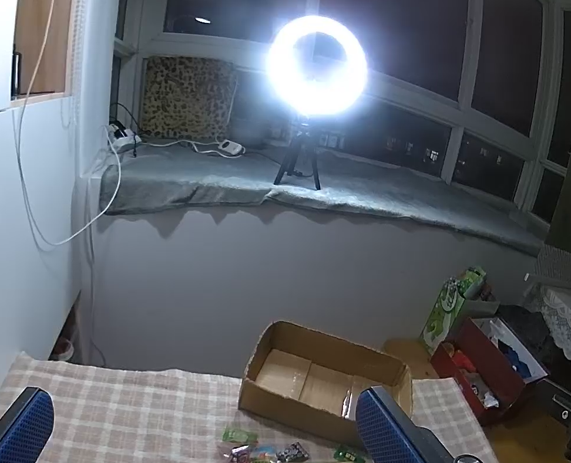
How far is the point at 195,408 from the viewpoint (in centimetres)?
46.7

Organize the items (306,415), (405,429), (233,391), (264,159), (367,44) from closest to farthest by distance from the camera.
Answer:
(405,429), (306,415), (233,391), (264,159), (367,44)

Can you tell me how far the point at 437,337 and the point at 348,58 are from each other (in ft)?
2.934

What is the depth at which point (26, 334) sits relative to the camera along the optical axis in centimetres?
50.0

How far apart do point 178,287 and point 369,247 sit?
537 mm

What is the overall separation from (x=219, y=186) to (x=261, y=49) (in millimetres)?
897

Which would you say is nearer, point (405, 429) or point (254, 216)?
point (405, 429)

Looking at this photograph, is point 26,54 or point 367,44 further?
point 367,44

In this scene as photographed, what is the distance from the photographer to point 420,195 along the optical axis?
1279 mm

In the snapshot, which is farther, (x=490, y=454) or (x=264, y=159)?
(x=264, y=159)

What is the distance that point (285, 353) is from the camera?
2.034ft

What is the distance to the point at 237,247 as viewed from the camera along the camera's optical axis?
0.918m

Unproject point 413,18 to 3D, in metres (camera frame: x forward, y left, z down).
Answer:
(1.512, -0.693, -1.072)

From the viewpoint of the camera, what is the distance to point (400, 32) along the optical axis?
152.9 cm

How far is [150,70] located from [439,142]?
1.443m

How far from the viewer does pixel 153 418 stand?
1.404ft

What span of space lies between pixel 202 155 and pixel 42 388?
85.9 cm

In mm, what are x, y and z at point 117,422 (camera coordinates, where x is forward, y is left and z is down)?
(402, 222, 259)

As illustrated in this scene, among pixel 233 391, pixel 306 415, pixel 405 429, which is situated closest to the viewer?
pixel 405 429

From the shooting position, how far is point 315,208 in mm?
916

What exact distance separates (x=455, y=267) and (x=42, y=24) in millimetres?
1324

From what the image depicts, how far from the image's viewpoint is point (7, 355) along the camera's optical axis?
41.8 cm

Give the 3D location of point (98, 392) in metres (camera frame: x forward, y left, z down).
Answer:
(0.438, 0.268, 0.234)
